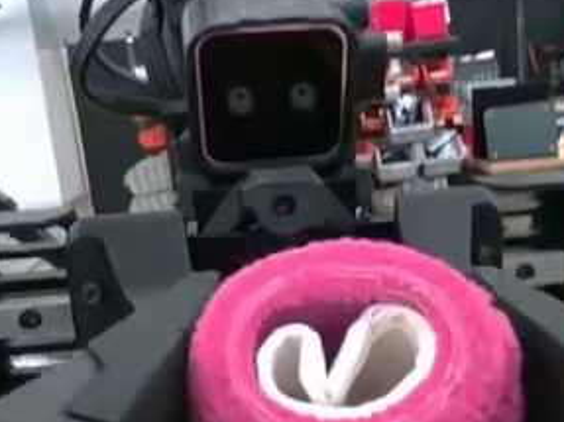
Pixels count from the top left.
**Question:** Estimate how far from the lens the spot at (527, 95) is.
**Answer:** Maybe 212.0 cm.

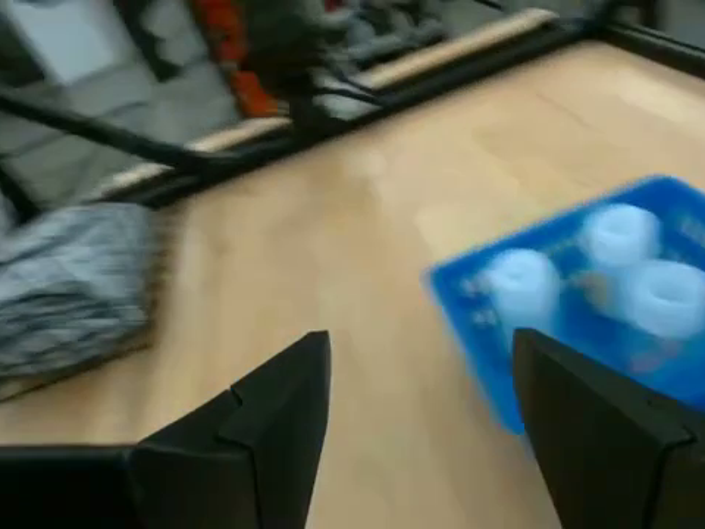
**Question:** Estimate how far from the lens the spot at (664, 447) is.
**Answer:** Maybe 5.6 cm.

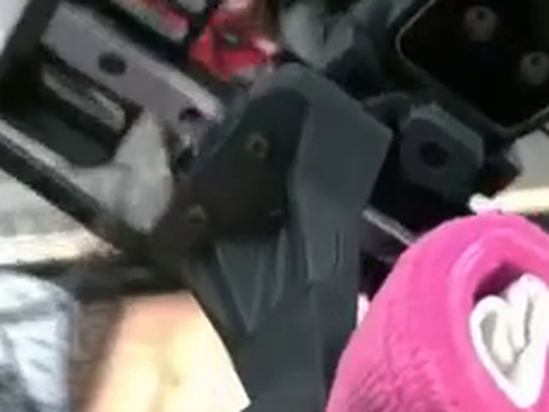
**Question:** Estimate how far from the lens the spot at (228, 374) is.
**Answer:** Maybe 56.3 cm.

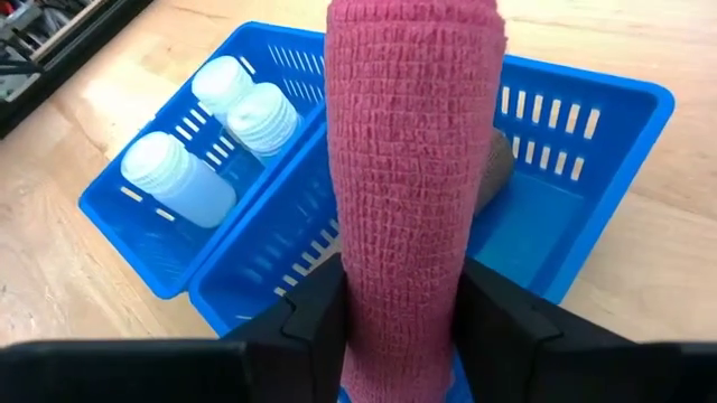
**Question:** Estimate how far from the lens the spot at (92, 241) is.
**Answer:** Maybe 27.7 cm.

